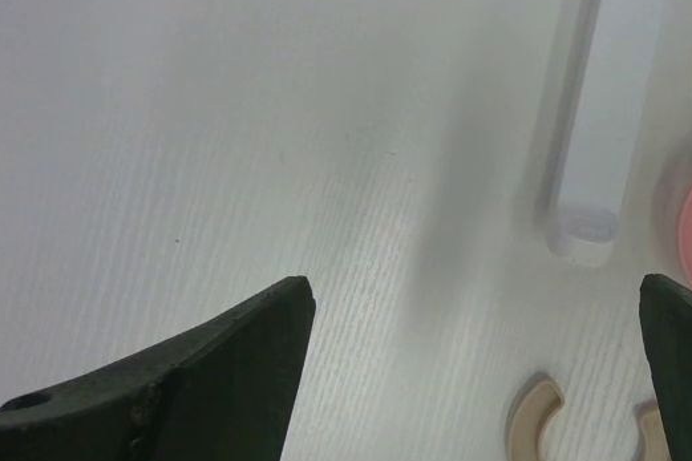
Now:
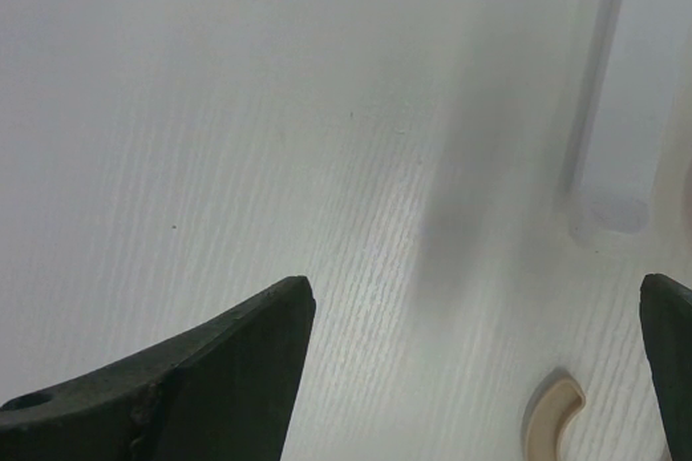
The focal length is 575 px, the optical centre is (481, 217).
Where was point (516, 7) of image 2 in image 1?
[497, 40]
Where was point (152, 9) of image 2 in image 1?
[159, 38]
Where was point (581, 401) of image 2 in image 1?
[560, 402]
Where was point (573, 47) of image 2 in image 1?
[549, 76]
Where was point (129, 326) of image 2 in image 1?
[130, 336]
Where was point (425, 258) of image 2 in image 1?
[415, 269]
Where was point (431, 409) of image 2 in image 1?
[420, 412]
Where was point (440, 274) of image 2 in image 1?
[428, 284]
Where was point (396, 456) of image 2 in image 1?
[387, 457]
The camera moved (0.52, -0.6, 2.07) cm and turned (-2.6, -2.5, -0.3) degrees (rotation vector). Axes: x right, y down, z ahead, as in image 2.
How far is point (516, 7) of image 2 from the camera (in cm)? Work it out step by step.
Match in image 1: (497, 40)
Lens distortion: small
Without the rotation = (497, 40) rotated by (2.6, 2.5, 0.3) degrees = (524, 11)
Shift in x = 524 − 516 = 8 px, too small to triangulate
Depth ≈ 24.3 cm
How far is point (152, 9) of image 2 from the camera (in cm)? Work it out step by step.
Match in image 1: (159, 38)
Lens distortion: small
Without the rotation = (159, 38) rotated by (2.6, 2.5, 0.3) degrees = (188, 12)
Shift in x = 188 − 152 = 36 px
Pixels from centre = 188 − 481 = -293 px
Depth = (focal length × move right − pixels from centre × move ahead) / shift = (575 × 0.52 − (-293) × 2.07) / 36 = (299 − (-606.51)) / 36 = 905.51 / 36 = 25.2 cm
